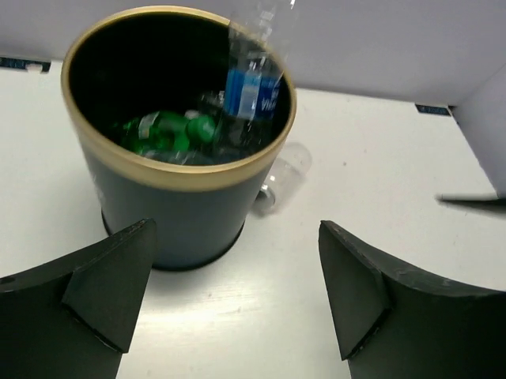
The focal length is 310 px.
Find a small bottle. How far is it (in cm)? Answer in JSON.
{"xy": [285, 178], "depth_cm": 54.4}
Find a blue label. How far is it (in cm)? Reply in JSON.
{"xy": [251, 92], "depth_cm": 31.2}
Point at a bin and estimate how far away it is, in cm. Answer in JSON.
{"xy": [148, 59], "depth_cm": 37.3}
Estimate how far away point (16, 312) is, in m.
0.062
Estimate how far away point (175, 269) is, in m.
0.461
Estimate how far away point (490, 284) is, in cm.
58.7
